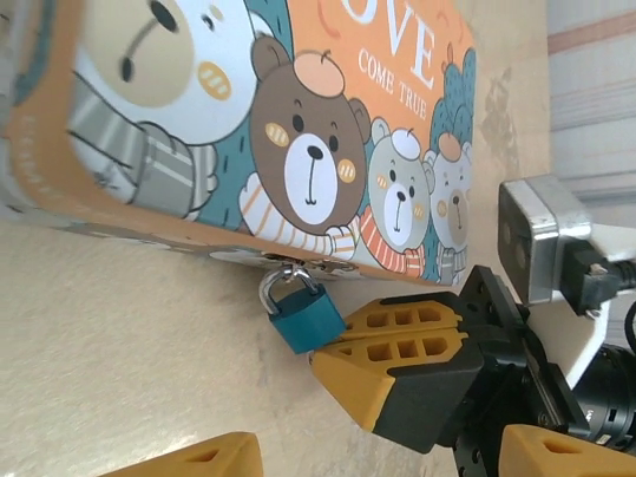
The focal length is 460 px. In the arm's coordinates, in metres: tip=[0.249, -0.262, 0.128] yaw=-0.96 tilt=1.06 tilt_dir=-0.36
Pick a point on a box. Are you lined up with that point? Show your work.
Box: pixel (257, 132)
Going straight down, the gripper lands at: (106, 390)
Gap right in the image ≈ -0.001 m
Gap up in the image ≈ 0.073 m
Image right, in the arm's axes = (cos(yaw), sin(yaw)) = (cos(-0.96), sin(-0.96)) = (0.574, -0.819)
Image up, in the arm's axes = (-sin(yaw), cos(yaw)) = (0.819, 0.574)
Move = gap right × image right + gap up × image up = -0.001 × (0.574, -0.819) + 0.073 × (0.819, 0.574) = (0.059, 0.043) m
New position = tip + move = (0.249, -0.262) + (0.059, 0.043) = (0.308, -0.219) m
Distance to move = √(0.059² + 0.043²) = 0.073 m
Lined up (within 0.02 m)? 0.073 ≥ 0.02, so no
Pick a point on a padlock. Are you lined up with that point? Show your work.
Padlock: pixel (305, 318)
Going straight down, the gripper lands at: (106, 390)
Gap right in the image ≈ 0.054 m
Gap up in the image ≈ 0.025 m
Image right, in the arm's axes = (cos(yaw), sin(yaw)) = (cos(-0.96), sin(-0.96)) = (0.574, -0.819)
Image up, in the arm's axes = (-sin(yaw), cos(yaw)) = (0.819, 0.574)
Move = gap right × image right + gap up × image up = 0.054 × (0.574, -0.819) + 0.025 × (0.819, 0.574) = (0.051, -0.030) m
New position = tip + move = (0.249, -0.262) + (0.051, -0.030) = (0.300, -0.292) m
Distance to move = √(0.051² + (-0.030)²) = 0.059 m
Lined up (within 0.02 m)? 0.059 ≥ 0.02, so no
